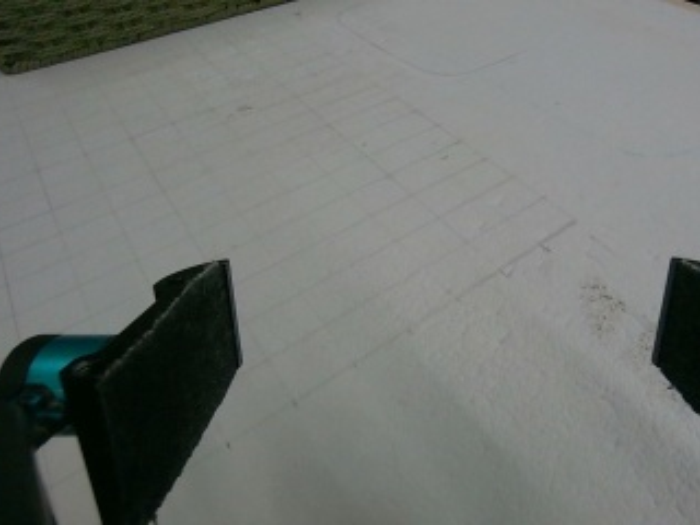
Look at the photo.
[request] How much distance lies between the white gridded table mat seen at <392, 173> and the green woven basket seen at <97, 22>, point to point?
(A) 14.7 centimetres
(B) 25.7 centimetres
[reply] (B) 25.7 centimetres
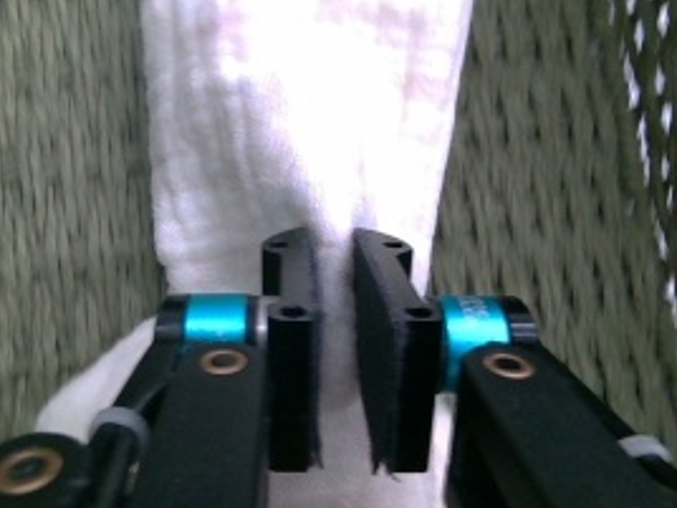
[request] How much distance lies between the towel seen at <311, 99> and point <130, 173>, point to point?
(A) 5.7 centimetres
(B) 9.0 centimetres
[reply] (A) 5.7 centimetres
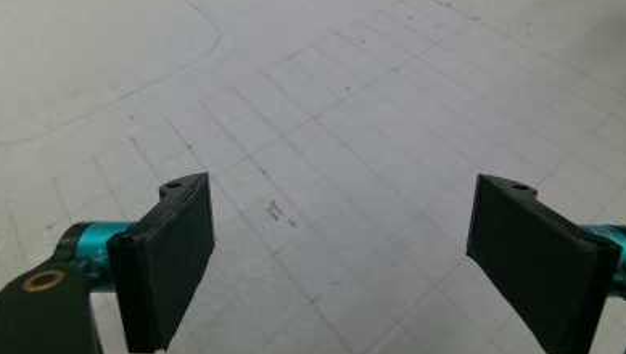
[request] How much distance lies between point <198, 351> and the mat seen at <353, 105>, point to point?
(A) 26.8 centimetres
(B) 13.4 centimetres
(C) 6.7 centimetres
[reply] (B) 13.4 centimetres
